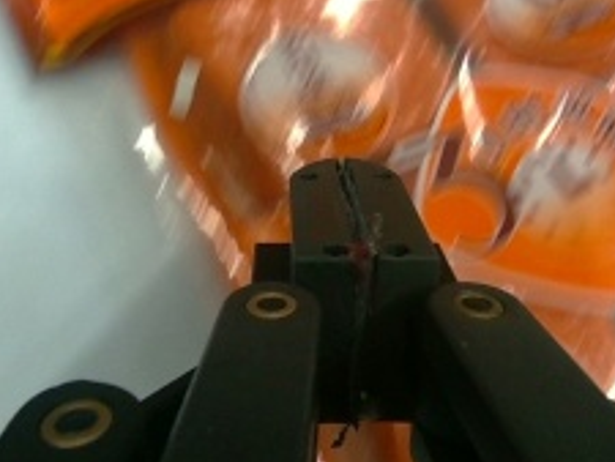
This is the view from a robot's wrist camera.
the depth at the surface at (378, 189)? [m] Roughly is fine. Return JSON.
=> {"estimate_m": 0.10}
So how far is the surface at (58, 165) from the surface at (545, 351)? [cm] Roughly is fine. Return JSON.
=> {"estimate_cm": 12}
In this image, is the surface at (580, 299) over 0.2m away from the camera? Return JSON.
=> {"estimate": false}
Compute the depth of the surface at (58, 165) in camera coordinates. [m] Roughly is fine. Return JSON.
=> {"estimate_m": 0.14}
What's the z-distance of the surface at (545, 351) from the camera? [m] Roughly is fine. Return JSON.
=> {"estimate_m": 0.07}
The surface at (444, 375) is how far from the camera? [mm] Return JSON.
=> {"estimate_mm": 69}
